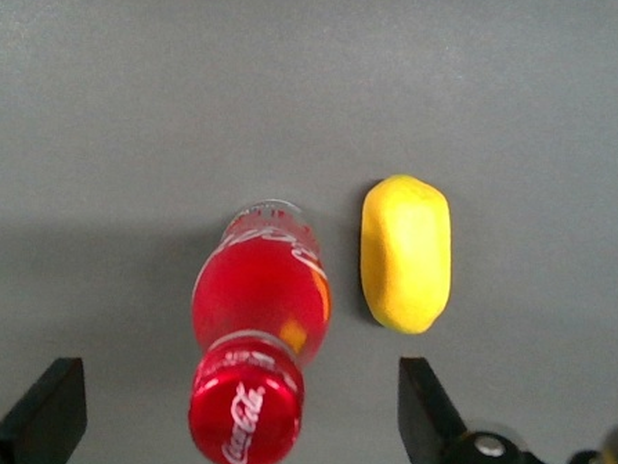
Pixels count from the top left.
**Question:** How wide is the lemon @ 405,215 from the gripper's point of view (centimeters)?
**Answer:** 4.5 centimeters, roughly.

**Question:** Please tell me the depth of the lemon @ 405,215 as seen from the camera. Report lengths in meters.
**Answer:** Its depth is about 0.259 meters.

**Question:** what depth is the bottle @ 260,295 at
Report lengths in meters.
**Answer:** Looks like 0.167 meters.

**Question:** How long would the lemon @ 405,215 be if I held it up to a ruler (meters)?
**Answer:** I'd put the lemon @ 405,215 at 0.080 meters.

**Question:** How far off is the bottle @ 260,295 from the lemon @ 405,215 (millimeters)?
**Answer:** Around 117 millimeters, point to point.

